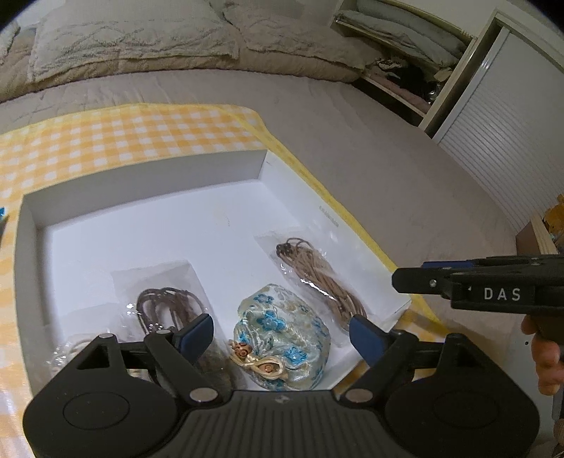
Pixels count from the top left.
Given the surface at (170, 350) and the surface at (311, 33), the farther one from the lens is the surface at (311, 33).
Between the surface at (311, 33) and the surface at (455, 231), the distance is 107.6 centimetres.
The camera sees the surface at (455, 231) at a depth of 51.8 centimetres.
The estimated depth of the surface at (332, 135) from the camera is 59.8 centimetres.
